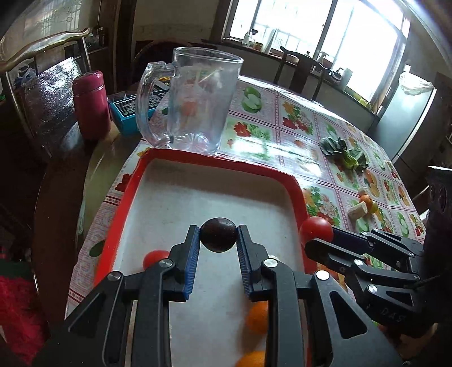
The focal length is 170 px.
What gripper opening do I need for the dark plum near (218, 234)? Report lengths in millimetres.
26
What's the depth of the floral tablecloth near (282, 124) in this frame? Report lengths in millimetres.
352
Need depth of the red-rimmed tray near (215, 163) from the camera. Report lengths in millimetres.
221
